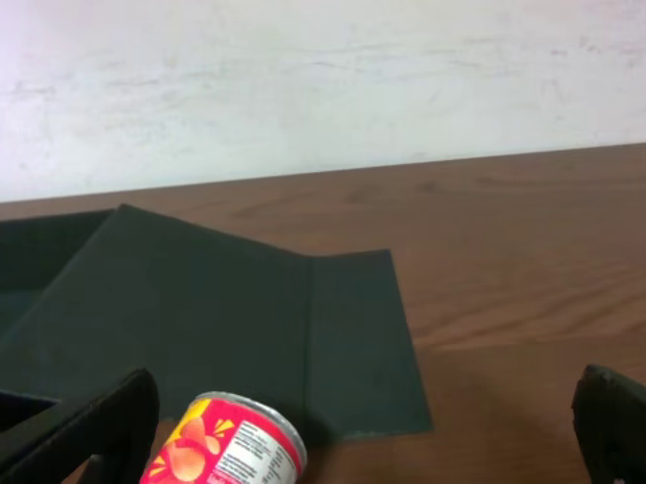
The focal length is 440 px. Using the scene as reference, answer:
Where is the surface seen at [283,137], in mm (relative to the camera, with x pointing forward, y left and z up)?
(601, 53, 142)

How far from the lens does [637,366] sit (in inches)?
10.78

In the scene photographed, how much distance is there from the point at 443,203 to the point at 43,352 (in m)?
0.39

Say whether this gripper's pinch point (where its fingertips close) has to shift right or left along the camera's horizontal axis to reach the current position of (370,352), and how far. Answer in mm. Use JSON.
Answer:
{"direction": "right", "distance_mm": 28}

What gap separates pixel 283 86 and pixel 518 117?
0.32m

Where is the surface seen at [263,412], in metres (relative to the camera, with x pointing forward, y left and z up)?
(0.215, 0.028, -0.082)

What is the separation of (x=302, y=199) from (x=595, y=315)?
345 millimetres

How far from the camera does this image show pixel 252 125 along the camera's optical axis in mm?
594

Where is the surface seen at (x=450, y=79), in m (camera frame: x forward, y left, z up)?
(0.553, -0.166, 0.210)

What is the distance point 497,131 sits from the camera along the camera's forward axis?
1.912 feet

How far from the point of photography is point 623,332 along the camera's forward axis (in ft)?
0.98

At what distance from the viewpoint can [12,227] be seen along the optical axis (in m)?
0.41

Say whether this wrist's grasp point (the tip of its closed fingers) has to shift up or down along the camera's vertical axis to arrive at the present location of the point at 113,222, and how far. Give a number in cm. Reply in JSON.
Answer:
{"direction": "up", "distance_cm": 5.0}

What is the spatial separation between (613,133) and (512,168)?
173 mm

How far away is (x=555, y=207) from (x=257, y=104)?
387 mm

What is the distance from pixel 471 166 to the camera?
22.53 inches

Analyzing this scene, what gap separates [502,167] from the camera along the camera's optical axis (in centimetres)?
55.7

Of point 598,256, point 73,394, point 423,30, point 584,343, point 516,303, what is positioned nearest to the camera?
point 73,394

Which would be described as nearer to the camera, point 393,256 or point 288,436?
point 288,436

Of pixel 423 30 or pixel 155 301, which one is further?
pixel 423 30

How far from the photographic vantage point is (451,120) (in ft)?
1.90

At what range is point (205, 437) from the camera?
0.20 meters

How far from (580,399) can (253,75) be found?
550 mm

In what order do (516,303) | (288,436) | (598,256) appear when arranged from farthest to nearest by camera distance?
(598,256)
(516,303)
(288,436)

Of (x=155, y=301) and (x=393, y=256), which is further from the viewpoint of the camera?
(x=393, y=256)

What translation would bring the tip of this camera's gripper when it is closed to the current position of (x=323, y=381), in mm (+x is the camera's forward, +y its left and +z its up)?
(209, 7, -62)

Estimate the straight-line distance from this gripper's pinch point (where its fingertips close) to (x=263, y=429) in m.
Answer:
0.13
